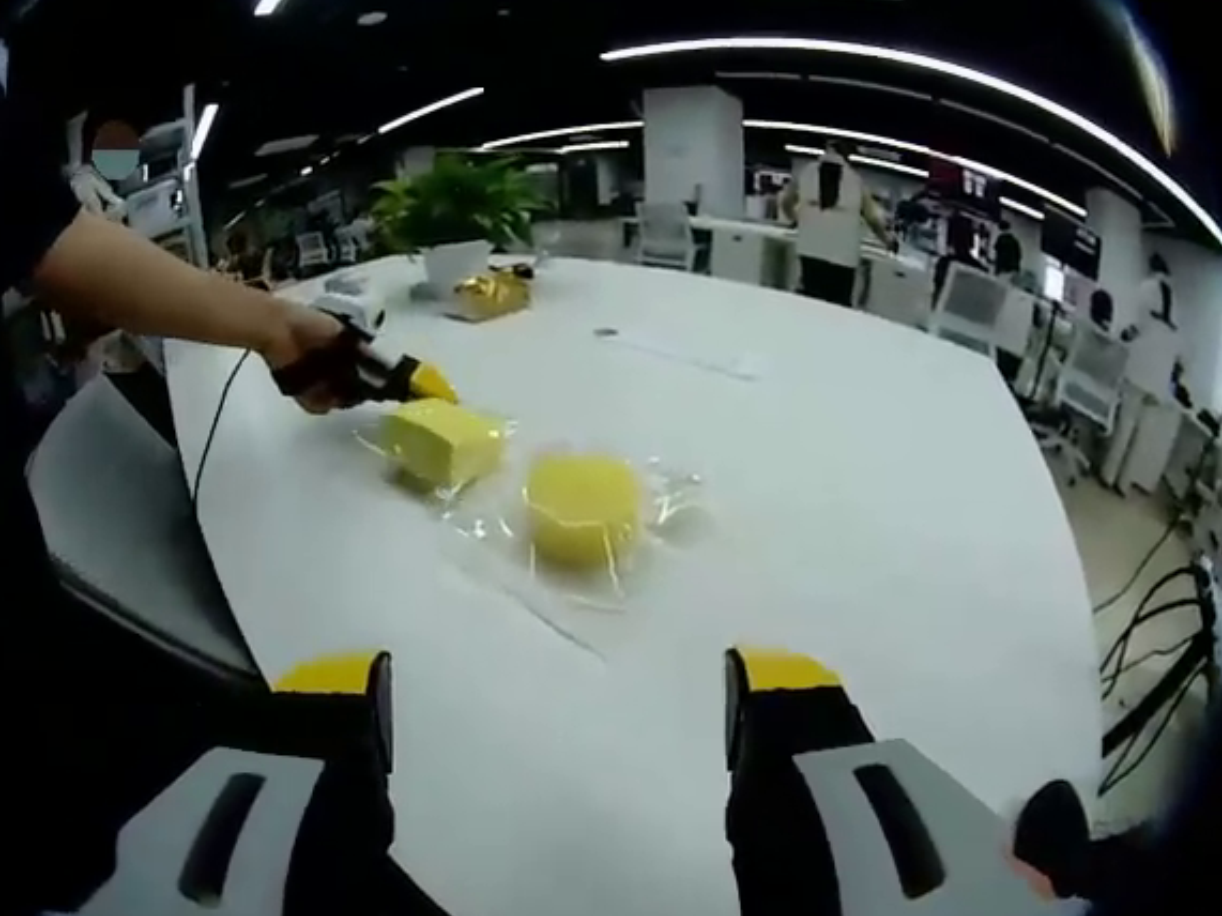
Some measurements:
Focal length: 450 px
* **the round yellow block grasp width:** 7.5cm
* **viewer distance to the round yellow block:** 27.8cm
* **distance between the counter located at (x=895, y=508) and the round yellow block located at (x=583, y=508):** 26.8cm
